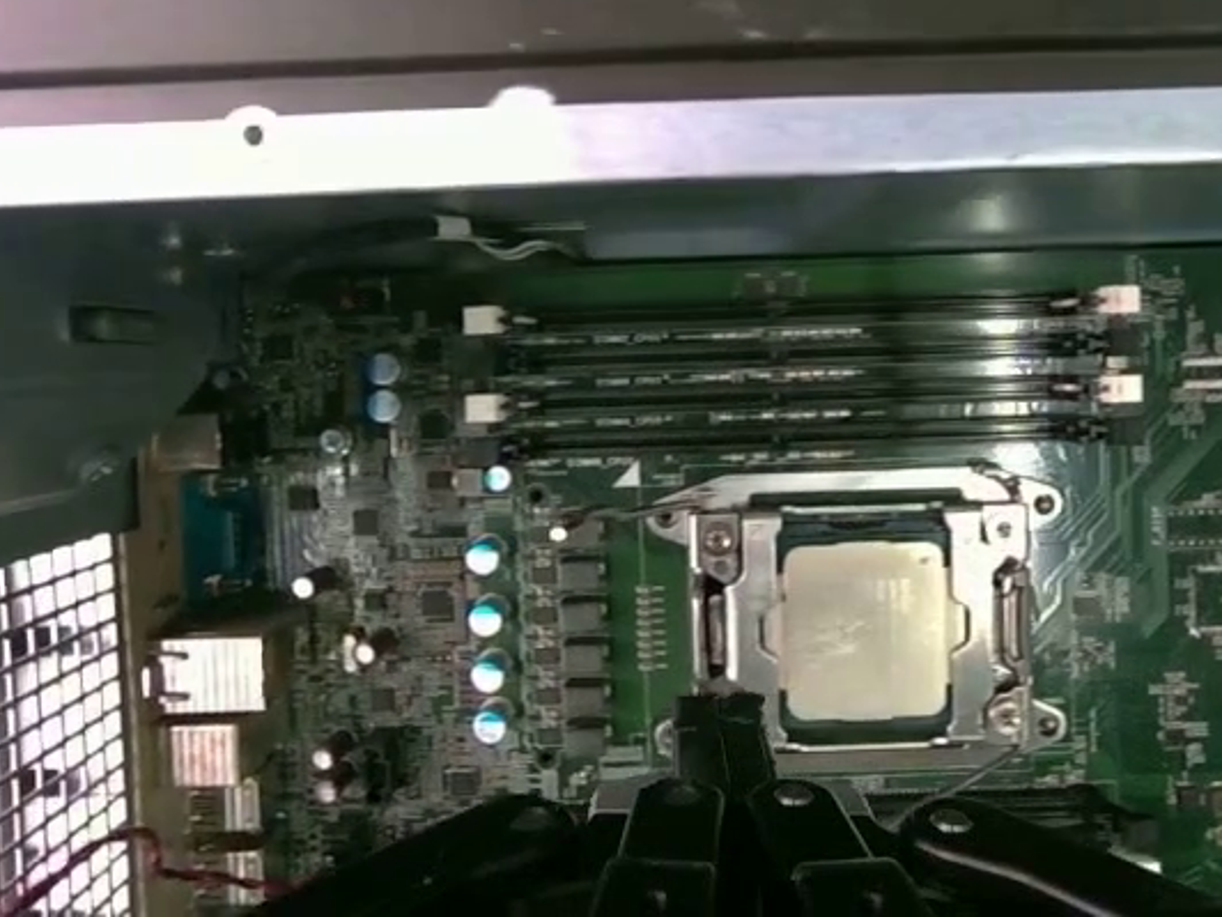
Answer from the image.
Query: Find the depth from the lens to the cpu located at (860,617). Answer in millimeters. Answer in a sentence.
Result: The cpu located at (860,617) sits 222 mm from the camera.
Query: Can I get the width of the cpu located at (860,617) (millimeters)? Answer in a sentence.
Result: The real width of the cpu located at (860,617) is roughly 43 mm.
